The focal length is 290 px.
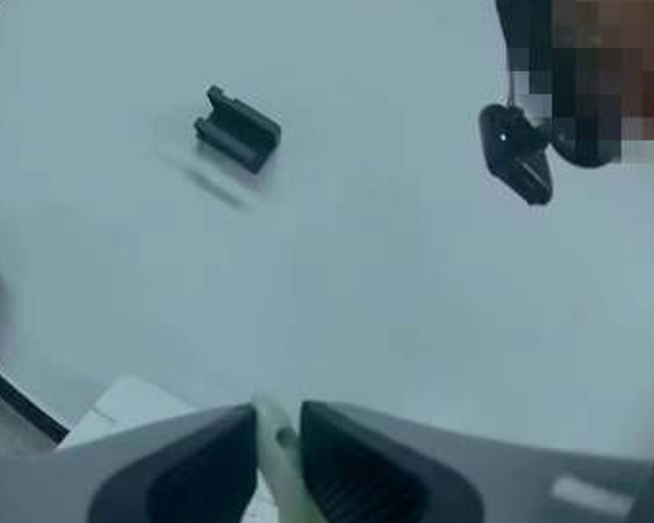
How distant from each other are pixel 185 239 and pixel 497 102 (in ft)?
2.965

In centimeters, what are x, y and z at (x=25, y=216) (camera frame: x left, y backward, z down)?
(78.3, -51.0, -12.6)

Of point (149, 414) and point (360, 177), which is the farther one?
point (360, 177)

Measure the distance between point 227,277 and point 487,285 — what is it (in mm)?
679

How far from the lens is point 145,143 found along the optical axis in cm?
56.8

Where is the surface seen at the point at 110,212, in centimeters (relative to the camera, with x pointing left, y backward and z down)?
(51.2, -56.6, -12.1)

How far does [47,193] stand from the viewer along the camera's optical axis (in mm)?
520

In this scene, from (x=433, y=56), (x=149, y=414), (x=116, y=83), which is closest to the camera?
(x=149, y=414)

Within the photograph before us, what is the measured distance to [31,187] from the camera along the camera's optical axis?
19.96 inches

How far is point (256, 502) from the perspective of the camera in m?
0.437

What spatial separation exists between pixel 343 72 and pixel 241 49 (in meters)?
0.253

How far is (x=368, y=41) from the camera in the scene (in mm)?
640

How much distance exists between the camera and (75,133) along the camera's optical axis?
523 millimetres

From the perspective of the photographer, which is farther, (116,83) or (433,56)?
(433,56)

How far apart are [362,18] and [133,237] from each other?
2.638 ft

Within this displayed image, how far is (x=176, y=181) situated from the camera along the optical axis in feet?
1.945

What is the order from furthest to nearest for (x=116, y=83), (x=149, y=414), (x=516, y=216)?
1. (x=516, y=216)
2. (x=116, y=83)
3. (x=149, y=414)

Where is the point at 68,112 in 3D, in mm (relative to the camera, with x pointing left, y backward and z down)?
(644, -511, -396)

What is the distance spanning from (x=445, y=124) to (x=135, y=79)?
2.574 feet

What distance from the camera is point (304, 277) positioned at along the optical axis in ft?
2.202

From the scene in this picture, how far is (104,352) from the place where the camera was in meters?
0.592

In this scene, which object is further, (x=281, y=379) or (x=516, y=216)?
(x=516, y=216)

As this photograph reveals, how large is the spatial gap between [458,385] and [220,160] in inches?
34.40
